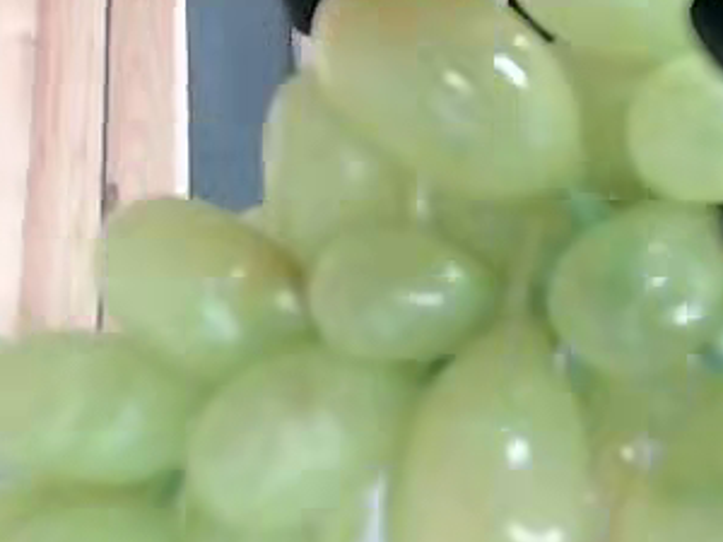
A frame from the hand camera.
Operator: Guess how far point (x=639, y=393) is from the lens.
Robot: The camera is 4.0 inches from point (x=639, y=393).
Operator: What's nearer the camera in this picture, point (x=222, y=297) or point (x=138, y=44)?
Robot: Point (x=222, y=297) is closer.
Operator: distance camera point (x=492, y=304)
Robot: Close to 4.1 inches.
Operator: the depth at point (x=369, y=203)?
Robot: Point (x=369, y=203) sits about 4.4 inches away.
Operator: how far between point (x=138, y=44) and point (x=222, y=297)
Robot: I'd say 14.8 inches.
